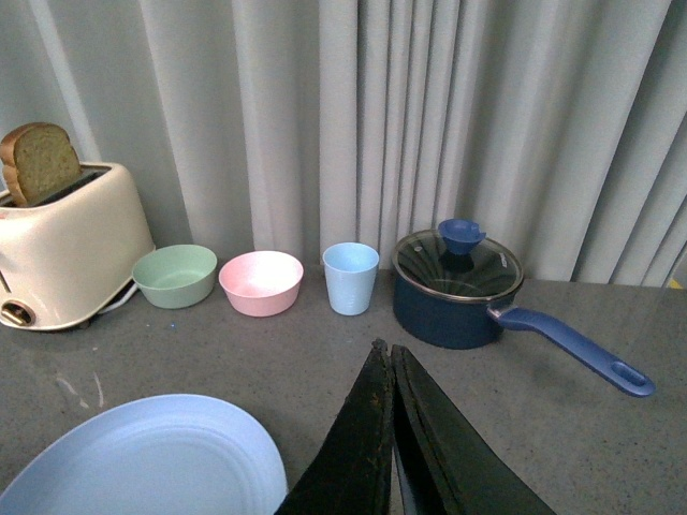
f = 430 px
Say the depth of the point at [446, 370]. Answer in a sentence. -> The point at [446, 370] has a depth from the camera of 50.9 centimeters.
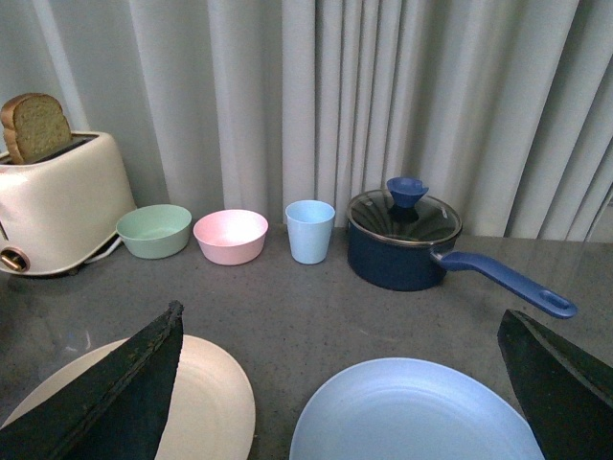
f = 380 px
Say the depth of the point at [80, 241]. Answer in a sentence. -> The point at [80, 241] has a depth from the camera of 55.9 centimeters.
